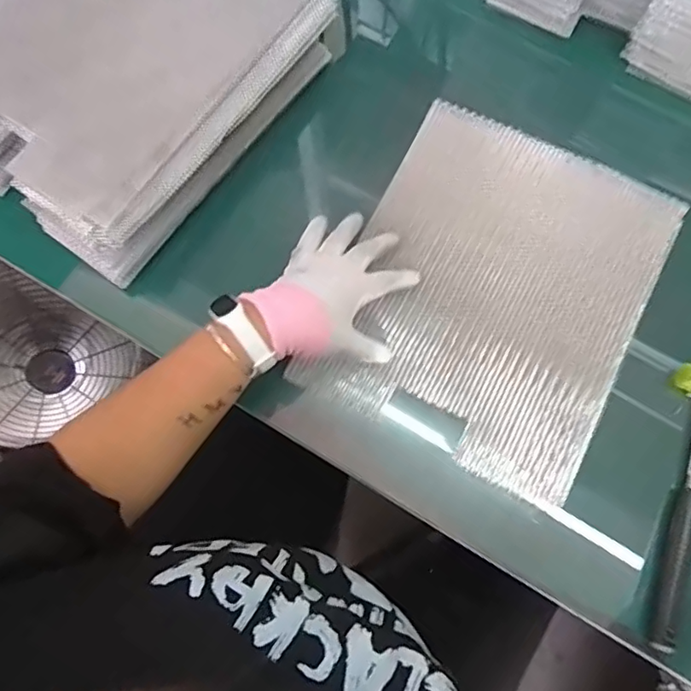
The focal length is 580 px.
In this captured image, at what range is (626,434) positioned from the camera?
0.683 m

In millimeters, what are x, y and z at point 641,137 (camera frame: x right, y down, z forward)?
(345, -242, 680)

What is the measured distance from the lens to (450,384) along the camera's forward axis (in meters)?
0.544

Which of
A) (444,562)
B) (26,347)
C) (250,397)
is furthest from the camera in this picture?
(26,347)

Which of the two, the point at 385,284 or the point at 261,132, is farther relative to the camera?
the point at 261,132

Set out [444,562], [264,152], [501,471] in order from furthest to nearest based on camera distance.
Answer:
[444,562]
[264,152]
[501,471]

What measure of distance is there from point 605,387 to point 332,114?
2.092 feet

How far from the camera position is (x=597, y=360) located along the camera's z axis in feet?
1.765

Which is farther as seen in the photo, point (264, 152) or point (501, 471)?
point (264, 152)

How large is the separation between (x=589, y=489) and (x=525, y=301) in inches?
11.07

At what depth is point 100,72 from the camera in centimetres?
57.6

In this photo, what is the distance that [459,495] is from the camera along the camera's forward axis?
1.780ft

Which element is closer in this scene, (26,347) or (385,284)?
(385,284)

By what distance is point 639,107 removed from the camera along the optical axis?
667 mm

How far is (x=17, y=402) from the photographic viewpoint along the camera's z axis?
3.326 ft

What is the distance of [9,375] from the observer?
1.014m

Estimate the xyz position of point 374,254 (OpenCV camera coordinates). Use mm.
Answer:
(27, -86, 551)

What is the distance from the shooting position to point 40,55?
1.926 ft

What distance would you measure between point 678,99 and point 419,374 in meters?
0.435

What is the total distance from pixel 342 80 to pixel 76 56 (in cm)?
44.3

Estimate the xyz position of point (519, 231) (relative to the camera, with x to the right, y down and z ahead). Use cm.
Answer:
(17.2, -11.2, 57.6)

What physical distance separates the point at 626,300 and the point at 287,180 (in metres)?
0.601

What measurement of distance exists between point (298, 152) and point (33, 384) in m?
0.603
